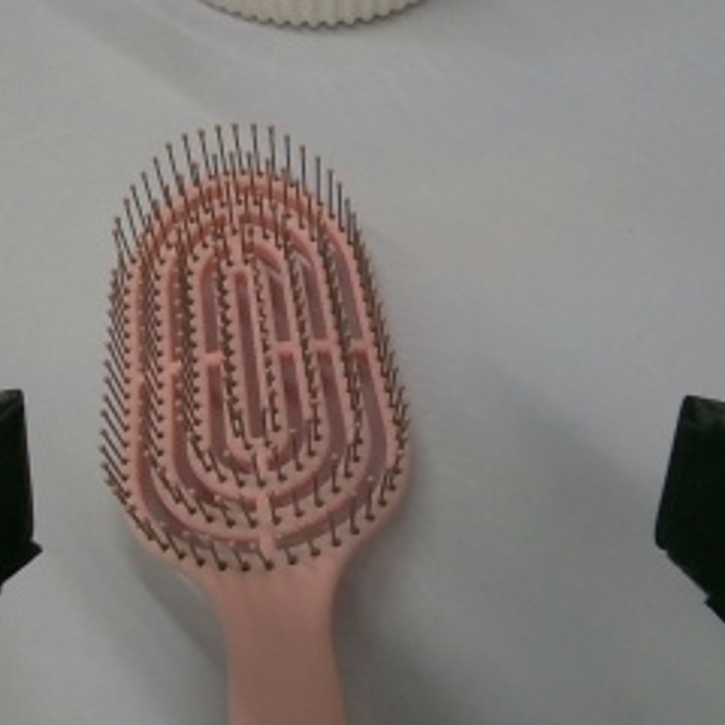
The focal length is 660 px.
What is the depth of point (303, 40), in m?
0.26
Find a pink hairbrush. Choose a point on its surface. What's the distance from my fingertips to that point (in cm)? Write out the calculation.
Where the fingertips would meet: at (328, 400), depth ≈ 11.2 cm
Pink hairbrush: at (252, 415), depth ≈ 15.9 cm
Ahead = object depth − fingertip depth = 15.9 − 11.2 = 4.7 cm
Right of the fingertips ≈ -1.5 cm
Down from the fingertips ≈ 0.6 cm
Distance = √(ahead² + right² + down²) = √(4.7² + (-1.5)² + 0.6²) = 5.0 cm
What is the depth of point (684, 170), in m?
0.20
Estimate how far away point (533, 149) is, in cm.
21.4
